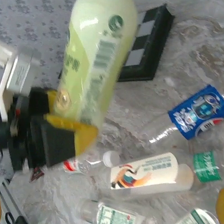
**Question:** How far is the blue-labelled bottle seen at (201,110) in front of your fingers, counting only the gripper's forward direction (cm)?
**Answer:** about 22 cm

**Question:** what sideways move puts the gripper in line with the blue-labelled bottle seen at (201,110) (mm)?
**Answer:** right: 138 mm

